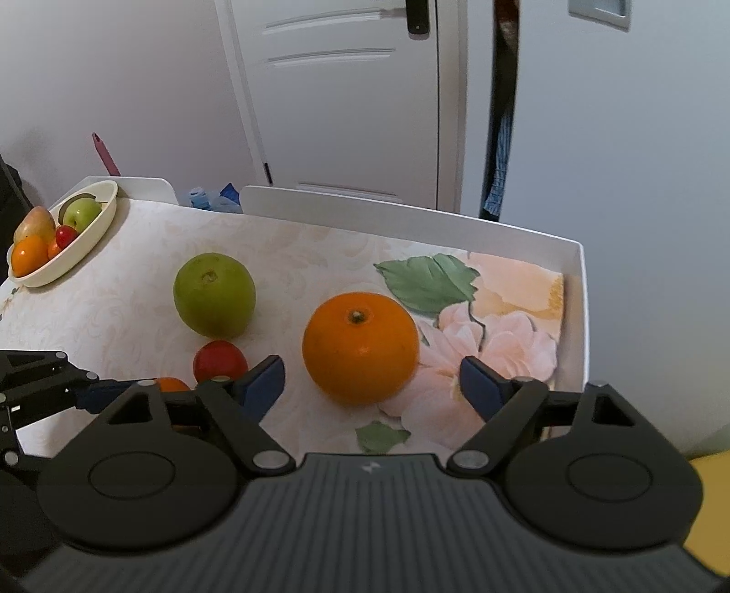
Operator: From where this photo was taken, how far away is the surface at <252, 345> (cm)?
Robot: 20 cm
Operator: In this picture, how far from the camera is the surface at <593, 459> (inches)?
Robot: 2 in
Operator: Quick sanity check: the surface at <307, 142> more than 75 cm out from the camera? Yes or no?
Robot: yes
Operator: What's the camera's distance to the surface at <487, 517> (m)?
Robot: 0.04 m
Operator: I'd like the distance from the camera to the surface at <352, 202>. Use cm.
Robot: 24 cm
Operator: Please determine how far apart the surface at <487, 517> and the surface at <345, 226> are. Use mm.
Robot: 232 mm
